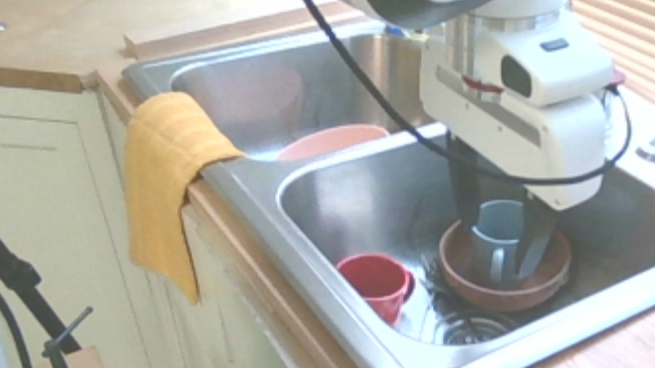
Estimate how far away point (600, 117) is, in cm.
53.3
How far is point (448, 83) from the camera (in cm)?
63.4
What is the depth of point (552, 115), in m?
0.52
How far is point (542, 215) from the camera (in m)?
0.60
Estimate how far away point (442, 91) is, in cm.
64.5
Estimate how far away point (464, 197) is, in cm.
69.0
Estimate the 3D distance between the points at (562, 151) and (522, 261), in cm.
13.6
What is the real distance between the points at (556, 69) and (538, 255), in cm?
17.7
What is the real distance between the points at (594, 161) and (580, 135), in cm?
2.5
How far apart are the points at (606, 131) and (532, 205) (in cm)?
8.7
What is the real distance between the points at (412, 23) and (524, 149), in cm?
14.2
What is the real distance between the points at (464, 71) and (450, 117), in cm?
9.1
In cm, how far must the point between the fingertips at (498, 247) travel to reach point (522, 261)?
5.2
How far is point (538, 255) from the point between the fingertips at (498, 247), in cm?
5.5
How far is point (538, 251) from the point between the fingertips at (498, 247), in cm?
5.8
